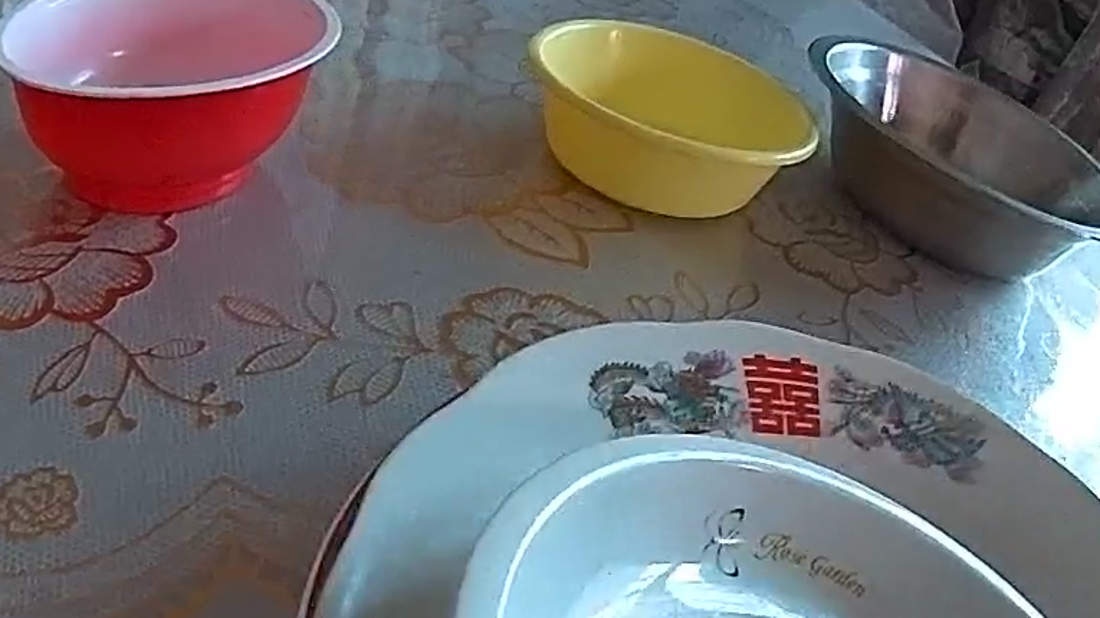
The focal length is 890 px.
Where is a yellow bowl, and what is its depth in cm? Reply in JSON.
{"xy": [679, 108], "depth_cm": 36.5}
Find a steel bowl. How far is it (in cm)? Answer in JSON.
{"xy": [942, 165], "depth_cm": 31.6}
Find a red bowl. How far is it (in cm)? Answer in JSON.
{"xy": [135, 108], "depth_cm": 19.9}
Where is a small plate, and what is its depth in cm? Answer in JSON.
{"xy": [631, 588], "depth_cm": 14.6}
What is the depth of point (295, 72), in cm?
22.4
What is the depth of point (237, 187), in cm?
26.3
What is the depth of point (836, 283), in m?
0.33
